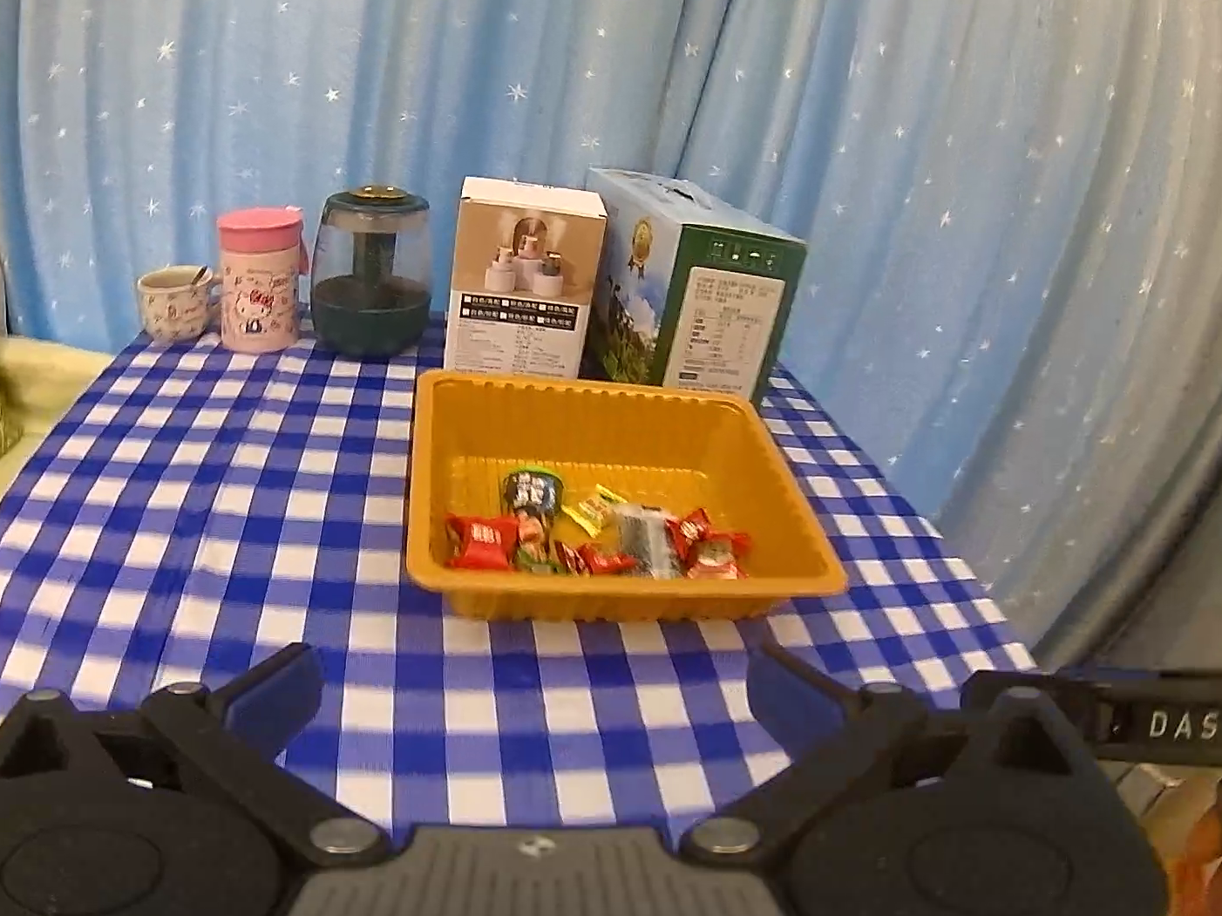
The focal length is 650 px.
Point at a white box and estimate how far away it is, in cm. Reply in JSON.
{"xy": [526, 252], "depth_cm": 56.4}
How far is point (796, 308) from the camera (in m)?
0.860
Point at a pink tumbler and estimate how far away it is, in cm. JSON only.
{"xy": [260, 240], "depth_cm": 56.8}
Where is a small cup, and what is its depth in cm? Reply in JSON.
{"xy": [173, 303], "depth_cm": 58.7}
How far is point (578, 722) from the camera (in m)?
0.348
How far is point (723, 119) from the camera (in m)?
0.706
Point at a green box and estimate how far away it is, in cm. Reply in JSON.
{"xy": [695, 280], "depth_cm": 50.9}
